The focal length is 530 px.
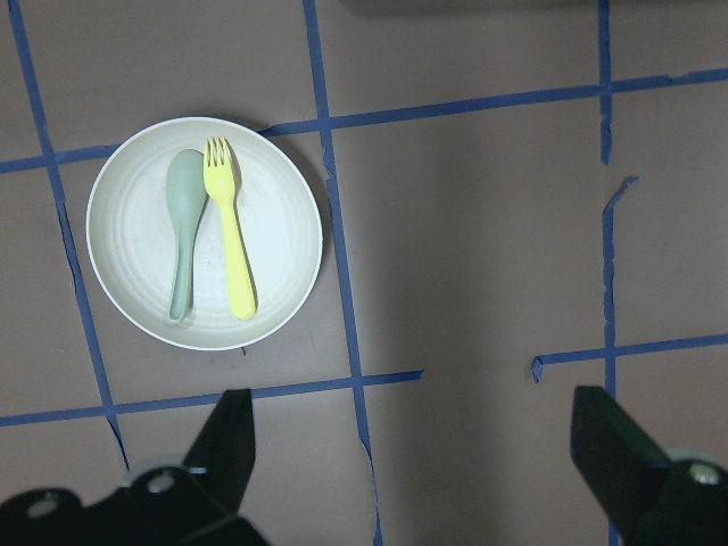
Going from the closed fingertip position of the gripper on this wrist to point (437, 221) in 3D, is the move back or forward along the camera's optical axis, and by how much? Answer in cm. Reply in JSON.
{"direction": "forward", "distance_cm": 31.1}

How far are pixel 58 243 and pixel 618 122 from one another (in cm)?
50.2

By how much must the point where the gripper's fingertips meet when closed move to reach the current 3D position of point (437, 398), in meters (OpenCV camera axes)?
(0.049, 0.083, 0.348)

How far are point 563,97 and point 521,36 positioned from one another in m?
0.06

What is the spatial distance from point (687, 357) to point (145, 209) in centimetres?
51.5

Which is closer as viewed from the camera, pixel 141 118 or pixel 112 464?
pixel 141 118

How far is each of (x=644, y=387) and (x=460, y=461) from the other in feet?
0.62

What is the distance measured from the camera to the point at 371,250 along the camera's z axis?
477 millimetres

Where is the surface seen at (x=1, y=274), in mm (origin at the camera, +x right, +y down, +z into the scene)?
(-338, 3, 481)

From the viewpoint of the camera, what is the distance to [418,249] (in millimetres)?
476

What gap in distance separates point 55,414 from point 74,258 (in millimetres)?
156

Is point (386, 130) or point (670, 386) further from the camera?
point (670, 386)

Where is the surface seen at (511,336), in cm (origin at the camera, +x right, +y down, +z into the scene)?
(12.8, 6.0, 49.4)

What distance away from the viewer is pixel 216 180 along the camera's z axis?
44.7 cm

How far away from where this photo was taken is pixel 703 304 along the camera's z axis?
488mm

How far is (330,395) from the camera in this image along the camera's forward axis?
507 millimetres

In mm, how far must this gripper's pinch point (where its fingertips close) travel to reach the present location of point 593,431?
51

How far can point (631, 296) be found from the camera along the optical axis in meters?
0.49

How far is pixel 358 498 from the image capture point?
0.53m

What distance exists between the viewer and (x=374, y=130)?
0.45m

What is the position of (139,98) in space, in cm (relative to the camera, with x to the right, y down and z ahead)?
(-19.8, -14.7, 45.0)

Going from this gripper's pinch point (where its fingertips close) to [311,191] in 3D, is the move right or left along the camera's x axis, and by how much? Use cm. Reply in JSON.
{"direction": "left", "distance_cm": 6.3}

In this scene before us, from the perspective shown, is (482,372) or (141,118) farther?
(482,372)

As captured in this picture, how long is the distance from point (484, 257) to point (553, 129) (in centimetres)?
12.4

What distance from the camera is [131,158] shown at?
44.2 cm
